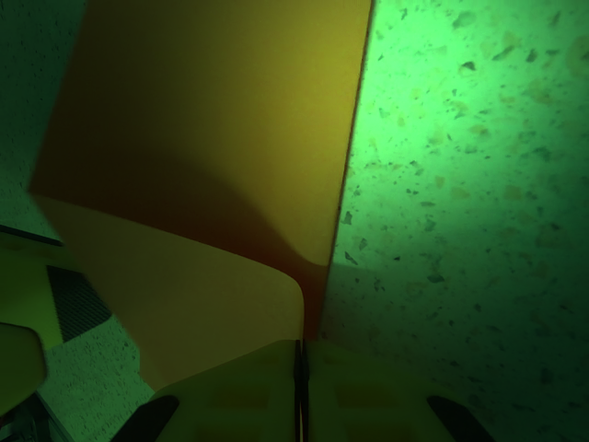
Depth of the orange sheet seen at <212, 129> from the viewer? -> Approximately 0.105m.
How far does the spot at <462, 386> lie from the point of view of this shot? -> 0.078m from the camera.
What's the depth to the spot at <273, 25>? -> The spot at <273, 25> sits about 0.088m away.
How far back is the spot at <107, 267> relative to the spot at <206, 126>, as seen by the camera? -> Just about 0.025m.
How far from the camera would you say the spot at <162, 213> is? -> Looks like 0.120m.
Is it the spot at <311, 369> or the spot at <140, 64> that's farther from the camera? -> Probably the spot at <140, 64>.
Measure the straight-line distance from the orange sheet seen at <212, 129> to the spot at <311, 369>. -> It comes to 0.071m.
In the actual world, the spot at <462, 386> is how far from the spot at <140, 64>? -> Best guess: 0.129m.
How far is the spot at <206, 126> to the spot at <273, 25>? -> Straight line: 0.034m.
